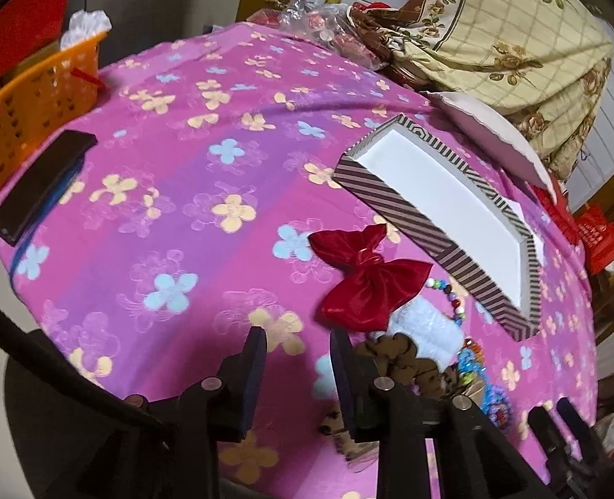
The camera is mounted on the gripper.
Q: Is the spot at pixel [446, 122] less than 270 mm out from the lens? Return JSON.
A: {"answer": false}
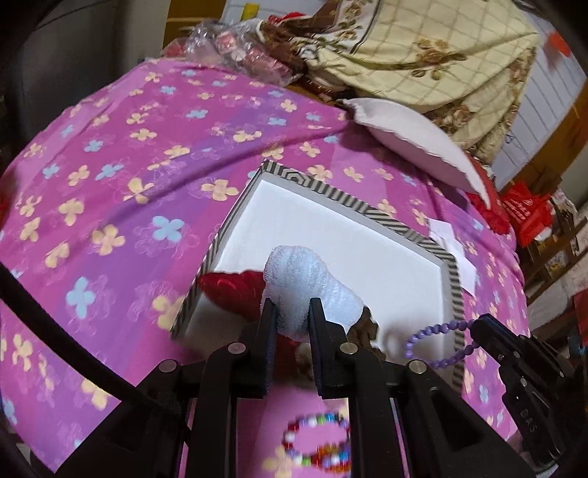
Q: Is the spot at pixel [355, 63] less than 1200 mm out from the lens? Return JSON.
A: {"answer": true}
